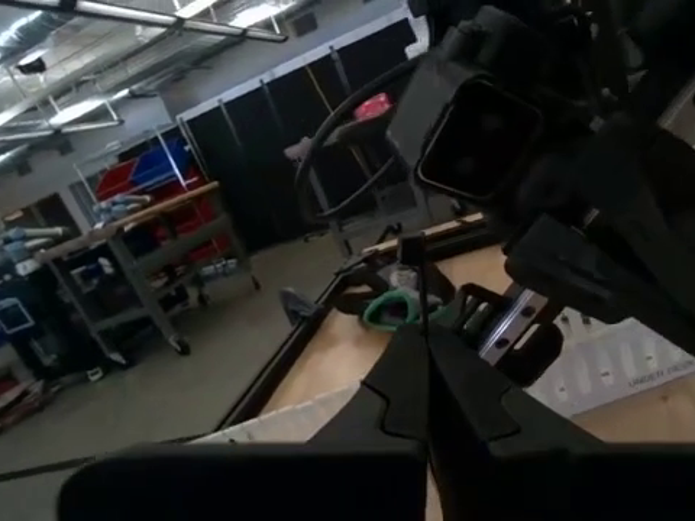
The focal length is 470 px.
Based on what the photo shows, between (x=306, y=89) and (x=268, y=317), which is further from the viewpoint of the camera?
(x=306, y=89)

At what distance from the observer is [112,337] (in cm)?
341.4

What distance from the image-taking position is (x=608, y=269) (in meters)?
0.149

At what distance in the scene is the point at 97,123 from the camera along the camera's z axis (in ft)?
16.033

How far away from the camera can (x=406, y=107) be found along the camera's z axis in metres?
0.191

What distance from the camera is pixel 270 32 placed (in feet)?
14.641

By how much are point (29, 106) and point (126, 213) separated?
186.2cm

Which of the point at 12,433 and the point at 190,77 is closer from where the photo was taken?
the point at 12,433

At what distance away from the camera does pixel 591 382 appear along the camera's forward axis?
0.268 m

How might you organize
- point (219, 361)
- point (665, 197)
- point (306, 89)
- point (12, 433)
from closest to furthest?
point (665, 197), point (219, 361), point (12, 433), point (306, 89)

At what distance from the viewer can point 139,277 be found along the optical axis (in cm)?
322.9

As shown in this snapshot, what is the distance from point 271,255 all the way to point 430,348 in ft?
15.285

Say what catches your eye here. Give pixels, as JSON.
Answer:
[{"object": "thin black ziptie strip", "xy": [423, 290]}]

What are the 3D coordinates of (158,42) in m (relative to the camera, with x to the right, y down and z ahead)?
(-1.746, -2.028, 4.522)

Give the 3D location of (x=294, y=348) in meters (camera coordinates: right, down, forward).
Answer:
(-0.058, 0.099, 0.538)

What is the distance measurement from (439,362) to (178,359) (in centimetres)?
327.3

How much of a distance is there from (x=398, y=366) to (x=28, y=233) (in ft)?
13.001

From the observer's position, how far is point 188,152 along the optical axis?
4516 millimetres
